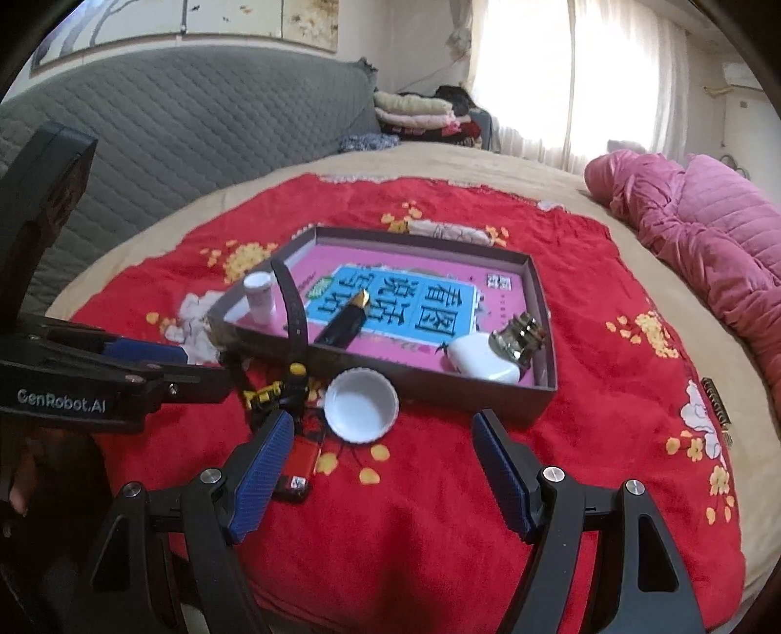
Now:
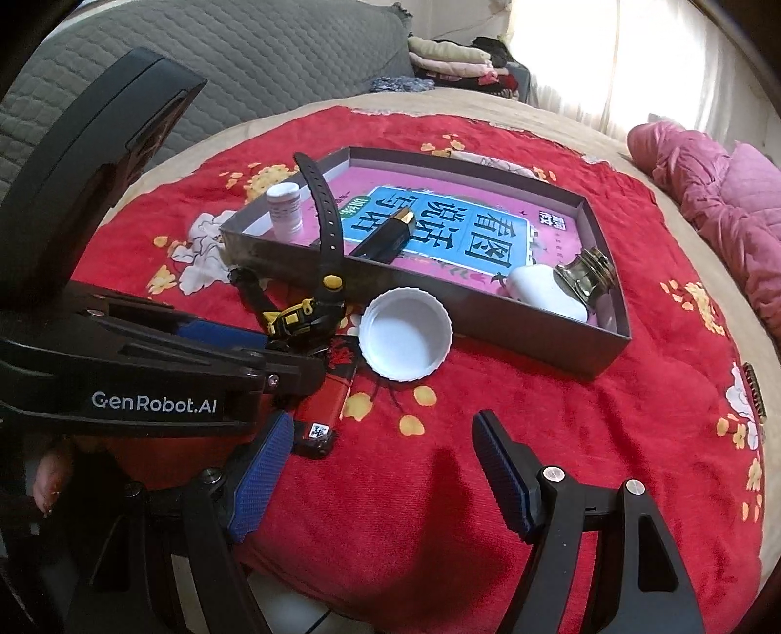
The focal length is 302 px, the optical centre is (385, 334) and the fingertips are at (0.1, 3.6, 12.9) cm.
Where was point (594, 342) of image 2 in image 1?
[523, 397]
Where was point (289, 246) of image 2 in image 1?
[264, 333]
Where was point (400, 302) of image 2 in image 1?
[355, 380]
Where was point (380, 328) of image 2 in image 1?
[341, 401]
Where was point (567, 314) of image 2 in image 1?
[496, 377]
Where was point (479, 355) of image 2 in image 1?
[424, 416]
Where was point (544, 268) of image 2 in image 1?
[481, 335]
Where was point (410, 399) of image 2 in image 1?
[367, 455]
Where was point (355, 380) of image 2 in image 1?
[324, 443]
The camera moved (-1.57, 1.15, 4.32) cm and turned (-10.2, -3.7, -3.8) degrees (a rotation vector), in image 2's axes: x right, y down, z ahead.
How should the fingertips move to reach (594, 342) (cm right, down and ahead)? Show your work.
In image 1: (523, 397)
Lens distortion: too large to triangulate
Depth by eye ≈ 14.3 cm
Right of the camera ≈ 12.0 cm
Down from the camera ≈ 0.4 cm
Offset = (right, down, depth) - fingertips = (12.0, 0.4, 14.3) - (0.1, 3.6, 12.9) = (11.9, -3.2, 1.4) cm
Would the fingertips close on that exact spot? no
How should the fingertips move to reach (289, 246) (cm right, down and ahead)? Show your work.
In image 1: (264, 333)
Lens distortion: too large to triangulate
Depth by eye ≈ 18.4 cm
Right of the camera ≈ -6.3 cm
Down from the camera ≈ -5.8 cm
Offset = (right, down, depth) - fingertips = (-6.3, -5.8, 18.4) - (0.1, 3.6, 12.9) = (-6.4, -9.4, 5.5) cm
Would the fingertips close on that exact spot? no
